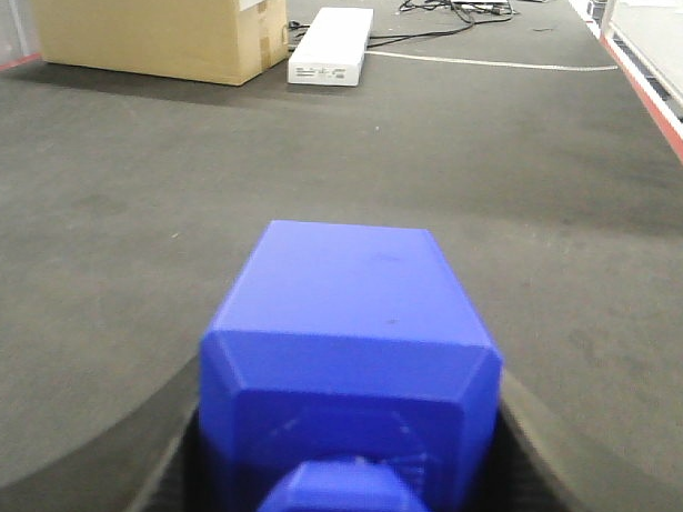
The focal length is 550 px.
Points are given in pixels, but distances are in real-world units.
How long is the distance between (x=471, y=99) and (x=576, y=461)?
3.386 ft

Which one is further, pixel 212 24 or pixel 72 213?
pixel 212 24

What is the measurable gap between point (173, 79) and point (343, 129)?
1.398 ft

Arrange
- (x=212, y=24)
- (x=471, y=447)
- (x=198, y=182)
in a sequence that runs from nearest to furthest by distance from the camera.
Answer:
(x=471, y=447) → (x=198, y=182) → (x=212, y=24)

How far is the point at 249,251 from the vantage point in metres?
0.59

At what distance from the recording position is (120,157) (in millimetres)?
785

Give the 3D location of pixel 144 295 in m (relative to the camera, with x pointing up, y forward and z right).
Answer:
(-0.037, 0.521, -0.184)

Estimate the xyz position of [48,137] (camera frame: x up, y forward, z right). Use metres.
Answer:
(0.181, 0.844, -0.445)

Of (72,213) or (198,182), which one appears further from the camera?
(198,182)

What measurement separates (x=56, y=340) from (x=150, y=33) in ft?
2.58

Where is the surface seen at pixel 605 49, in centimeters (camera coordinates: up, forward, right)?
(52.0, 137.8, 66.3)

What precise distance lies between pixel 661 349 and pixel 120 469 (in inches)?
19.53

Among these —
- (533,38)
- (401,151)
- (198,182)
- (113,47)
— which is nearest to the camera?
(198,182)

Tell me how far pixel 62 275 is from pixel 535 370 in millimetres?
446

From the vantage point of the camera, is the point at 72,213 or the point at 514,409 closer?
the point at 514,409

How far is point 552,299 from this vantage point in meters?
0.53

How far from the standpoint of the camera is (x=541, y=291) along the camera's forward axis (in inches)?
21.06

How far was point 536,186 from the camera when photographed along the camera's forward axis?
2.399ft

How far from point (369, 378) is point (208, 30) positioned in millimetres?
1071

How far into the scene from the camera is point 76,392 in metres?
0.42

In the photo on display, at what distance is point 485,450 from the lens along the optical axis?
0.307 ft

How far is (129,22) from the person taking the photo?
1.06m

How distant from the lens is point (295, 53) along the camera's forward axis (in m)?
1.11
